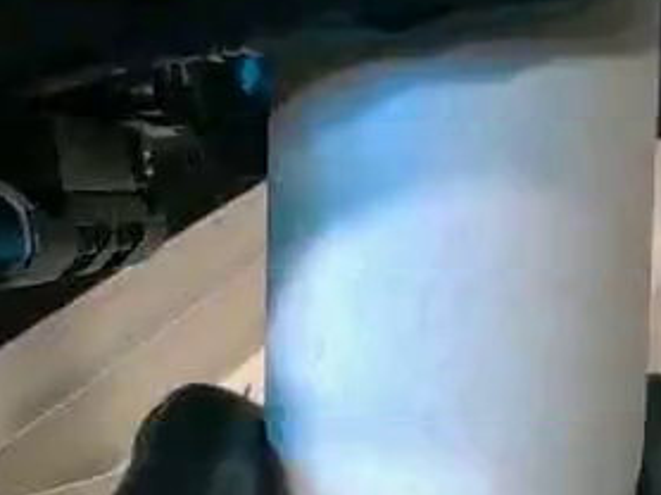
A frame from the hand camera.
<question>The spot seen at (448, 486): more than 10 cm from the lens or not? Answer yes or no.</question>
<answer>No.</answer>
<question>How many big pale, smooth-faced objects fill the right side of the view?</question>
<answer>One</answer>
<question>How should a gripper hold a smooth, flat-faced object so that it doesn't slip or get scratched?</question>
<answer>Firmly but gently, keeping it steady</answer>
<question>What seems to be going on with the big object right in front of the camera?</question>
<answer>It seems to be held or handled close to the camera, though the exact task isn't clear.</answer>
